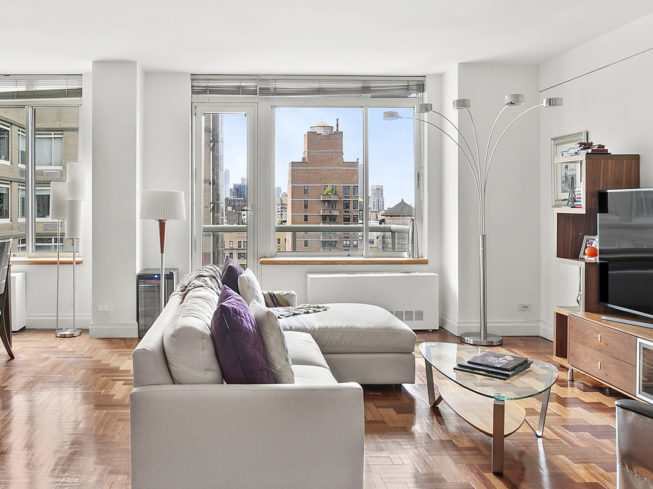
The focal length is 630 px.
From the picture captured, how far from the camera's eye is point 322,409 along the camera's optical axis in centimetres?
250

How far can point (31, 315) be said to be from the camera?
6.13 metres

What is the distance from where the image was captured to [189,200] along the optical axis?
6.25m

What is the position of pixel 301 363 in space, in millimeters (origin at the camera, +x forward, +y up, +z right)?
(3566, -664, -155)

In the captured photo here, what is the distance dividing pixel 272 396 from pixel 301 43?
134 inches

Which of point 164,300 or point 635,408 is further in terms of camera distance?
point 164,300

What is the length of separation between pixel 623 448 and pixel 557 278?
3.92 metres

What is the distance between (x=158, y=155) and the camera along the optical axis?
6.11 metres

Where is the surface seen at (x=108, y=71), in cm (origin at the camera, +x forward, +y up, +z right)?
(558, 161, -204)

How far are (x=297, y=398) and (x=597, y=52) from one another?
4.15m

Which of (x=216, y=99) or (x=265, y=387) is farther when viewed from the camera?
(x=216, y=99)

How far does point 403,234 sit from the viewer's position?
21.9 feet

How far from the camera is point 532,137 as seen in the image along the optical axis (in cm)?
618

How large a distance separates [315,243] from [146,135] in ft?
6.73

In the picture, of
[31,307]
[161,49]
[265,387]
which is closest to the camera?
[265,387]

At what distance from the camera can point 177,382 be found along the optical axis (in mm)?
2514

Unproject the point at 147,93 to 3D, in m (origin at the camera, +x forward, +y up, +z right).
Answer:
(6.04, 1.51, -1.79)

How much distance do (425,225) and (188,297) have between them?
146 inches

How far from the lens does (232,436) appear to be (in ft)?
8.09

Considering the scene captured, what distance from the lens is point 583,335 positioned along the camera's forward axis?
4573mm

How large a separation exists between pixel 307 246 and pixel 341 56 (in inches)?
79.0

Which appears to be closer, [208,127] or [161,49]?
[161,49]

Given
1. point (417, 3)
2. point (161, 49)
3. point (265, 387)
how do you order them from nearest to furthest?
1. point (265, 387)
2. point (417, 3)
3. point (161, 49)
